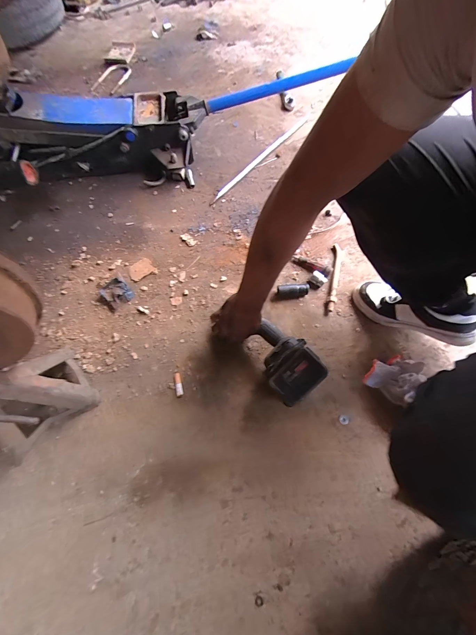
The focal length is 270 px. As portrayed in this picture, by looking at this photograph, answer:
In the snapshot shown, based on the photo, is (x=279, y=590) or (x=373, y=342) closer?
(x=279, y=590)

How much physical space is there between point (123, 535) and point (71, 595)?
10.8cm

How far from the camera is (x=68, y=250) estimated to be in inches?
30.07

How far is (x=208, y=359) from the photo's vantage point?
644mm

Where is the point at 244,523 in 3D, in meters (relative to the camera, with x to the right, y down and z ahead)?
(0.013, 0.384, 0.505)

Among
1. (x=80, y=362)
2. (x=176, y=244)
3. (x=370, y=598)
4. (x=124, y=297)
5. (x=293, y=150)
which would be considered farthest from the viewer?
(x=293, y=150)

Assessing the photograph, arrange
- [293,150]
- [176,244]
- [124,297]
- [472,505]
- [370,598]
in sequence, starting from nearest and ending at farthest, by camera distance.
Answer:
1. [472,505]
2. [370,598]
3. [124,297]
4. [176,244]
5. [293,150]

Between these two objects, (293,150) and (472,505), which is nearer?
(472,505)

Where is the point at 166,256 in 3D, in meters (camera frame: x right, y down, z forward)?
(-0.203, -0.174, 0.765)

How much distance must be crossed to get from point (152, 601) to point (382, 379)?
1.946ft

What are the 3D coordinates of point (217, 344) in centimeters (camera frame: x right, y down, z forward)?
(-4.9, 6.5, 65.9)

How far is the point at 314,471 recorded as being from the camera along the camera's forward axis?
21.52 inches

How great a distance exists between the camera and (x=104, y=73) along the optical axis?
3.759ft

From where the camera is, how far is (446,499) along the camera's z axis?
0.738ft

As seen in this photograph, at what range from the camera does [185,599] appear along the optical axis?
45.5 cm

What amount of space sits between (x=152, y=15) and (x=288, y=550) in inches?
84.16

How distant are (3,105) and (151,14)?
3.800 ft

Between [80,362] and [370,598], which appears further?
[80,362]

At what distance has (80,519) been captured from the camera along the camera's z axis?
0.497 meters

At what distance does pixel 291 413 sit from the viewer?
0.595m

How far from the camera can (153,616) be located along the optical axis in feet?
1.457

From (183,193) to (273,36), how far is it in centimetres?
102.1

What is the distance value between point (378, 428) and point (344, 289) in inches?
13.51
